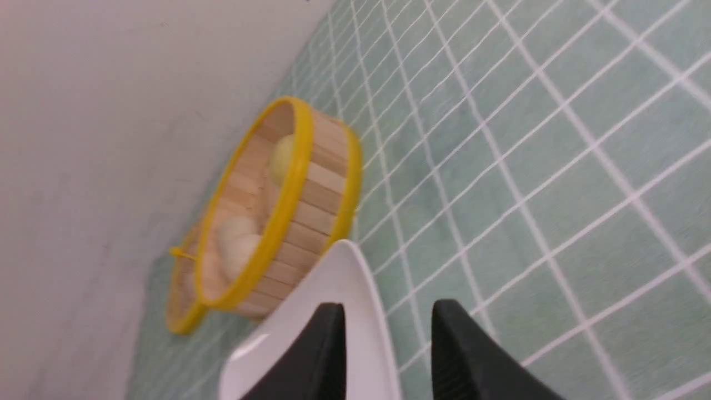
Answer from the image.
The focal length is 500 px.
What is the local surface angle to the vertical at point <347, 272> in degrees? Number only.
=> 63
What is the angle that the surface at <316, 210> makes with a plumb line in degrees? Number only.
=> 4
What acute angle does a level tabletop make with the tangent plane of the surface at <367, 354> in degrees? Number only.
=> 0
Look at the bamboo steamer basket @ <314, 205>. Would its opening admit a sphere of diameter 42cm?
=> No
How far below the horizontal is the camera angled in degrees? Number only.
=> 25
